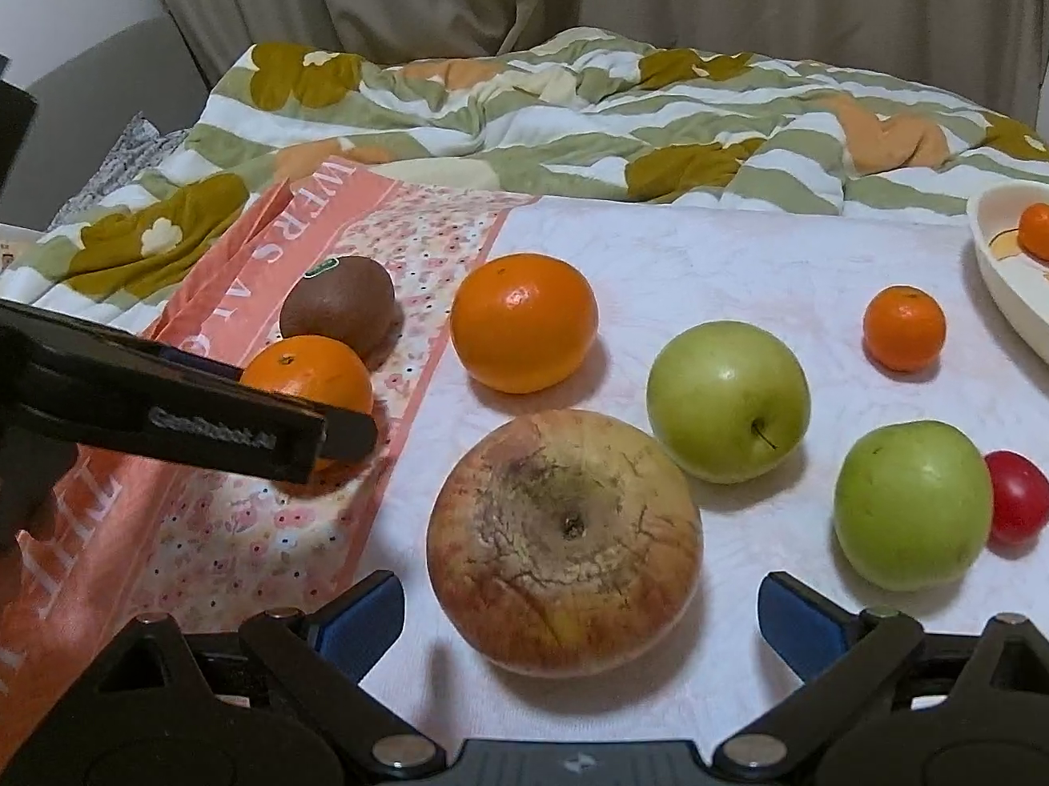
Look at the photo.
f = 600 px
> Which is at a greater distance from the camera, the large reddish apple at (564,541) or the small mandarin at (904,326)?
the small mandarin
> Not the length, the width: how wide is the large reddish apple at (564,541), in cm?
6.7 centimetres
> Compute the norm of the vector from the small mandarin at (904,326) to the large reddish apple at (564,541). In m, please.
0.172 metres
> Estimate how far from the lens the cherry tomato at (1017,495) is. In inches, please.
6.5 inches
